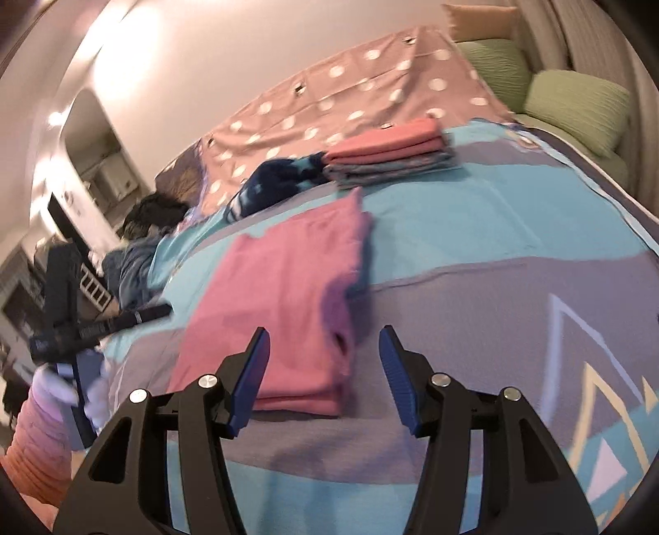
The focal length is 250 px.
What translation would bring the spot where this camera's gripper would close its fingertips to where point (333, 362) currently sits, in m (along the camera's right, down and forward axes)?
(0.003, 0.032, 0.042)

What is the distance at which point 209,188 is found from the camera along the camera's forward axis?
1231mm

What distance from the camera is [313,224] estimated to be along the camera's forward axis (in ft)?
1.15

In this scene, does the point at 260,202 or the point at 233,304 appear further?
the point at 260,202

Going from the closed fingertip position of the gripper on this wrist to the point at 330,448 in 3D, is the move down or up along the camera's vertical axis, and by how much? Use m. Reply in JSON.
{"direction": "down", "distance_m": 0.078}

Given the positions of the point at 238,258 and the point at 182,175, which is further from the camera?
the point at 182,175

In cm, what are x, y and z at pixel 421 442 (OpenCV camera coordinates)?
(5.5, 10.1, 11.2)

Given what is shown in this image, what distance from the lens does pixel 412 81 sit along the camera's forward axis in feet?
2.65

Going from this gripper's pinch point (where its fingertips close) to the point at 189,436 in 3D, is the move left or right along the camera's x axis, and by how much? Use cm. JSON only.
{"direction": "left", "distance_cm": 3.7}

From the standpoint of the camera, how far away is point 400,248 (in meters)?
0.25

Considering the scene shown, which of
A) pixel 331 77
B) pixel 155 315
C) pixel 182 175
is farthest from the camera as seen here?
pixel 182 175

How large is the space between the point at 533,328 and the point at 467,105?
3.149 ft

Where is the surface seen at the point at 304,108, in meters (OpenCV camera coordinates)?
(-0.106, -0.746, 1.022)

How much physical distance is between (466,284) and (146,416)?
0.21 meters

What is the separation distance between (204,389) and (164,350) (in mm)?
317

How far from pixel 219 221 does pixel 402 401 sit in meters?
0.87

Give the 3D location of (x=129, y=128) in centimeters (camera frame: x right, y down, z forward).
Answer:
(-152.9, -107.7, 128.7)

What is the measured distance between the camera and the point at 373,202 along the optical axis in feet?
1.14

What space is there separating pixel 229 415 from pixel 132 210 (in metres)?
1.67

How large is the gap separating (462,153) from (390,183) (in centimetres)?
20.6

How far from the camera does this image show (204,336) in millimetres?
268

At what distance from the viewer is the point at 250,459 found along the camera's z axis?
137 millimetres

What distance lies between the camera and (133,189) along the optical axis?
308.1 centimetres

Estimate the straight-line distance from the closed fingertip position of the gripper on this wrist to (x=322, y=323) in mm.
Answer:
70

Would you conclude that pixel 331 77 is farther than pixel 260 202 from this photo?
Yes

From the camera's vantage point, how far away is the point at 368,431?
0.428 ft

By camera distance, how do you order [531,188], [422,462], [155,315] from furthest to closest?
1. [531,188]
2. [155,315]
3. [422,462]
